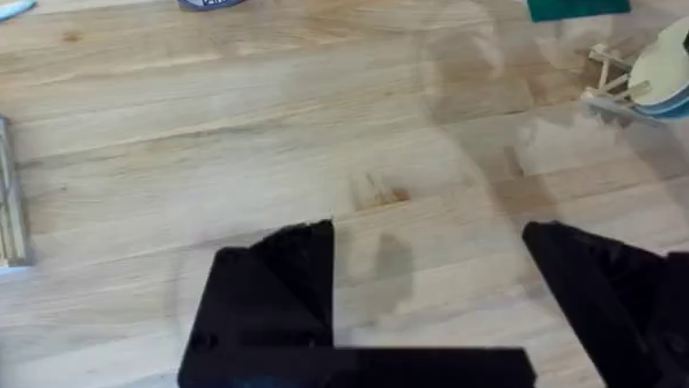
Tell me the distance from the viewpoint to the rack near x=609, y=81. Answer: 62.2cm
Tell me the distance from the viewpoint to pixel x=454, y=97. Answer: 58.4cm
Tell me the distance from the viewpoint to pixel x=64, y=348. Answer: 46.5cm
Tell me the distance from the viewpoint to pixel x=214, y=183. Answer: 51.8cm
